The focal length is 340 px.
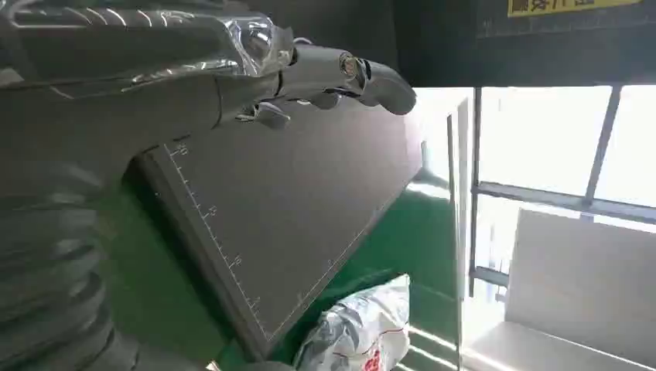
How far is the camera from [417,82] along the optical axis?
0.386m
